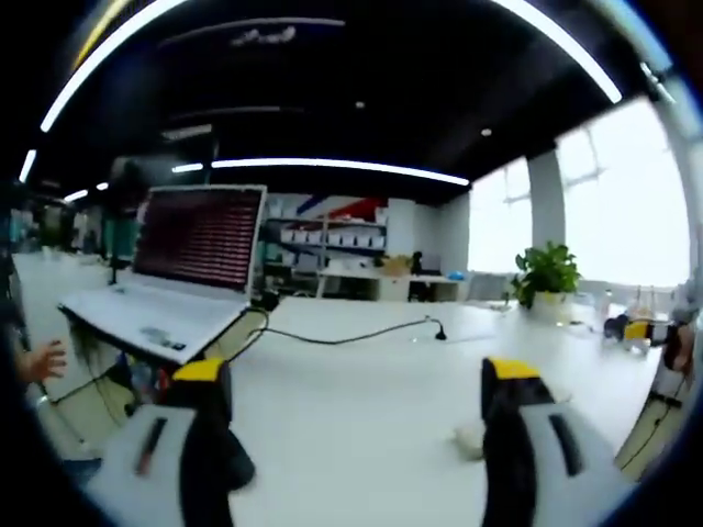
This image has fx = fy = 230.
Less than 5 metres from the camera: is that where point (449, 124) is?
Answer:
Yes
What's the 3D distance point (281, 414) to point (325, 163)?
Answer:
Approximately 3.73 metres.
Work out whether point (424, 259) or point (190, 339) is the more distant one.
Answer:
That would be point (424, 259).
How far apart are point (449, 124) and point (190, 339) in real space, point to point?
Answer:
Around 3.43 metres.
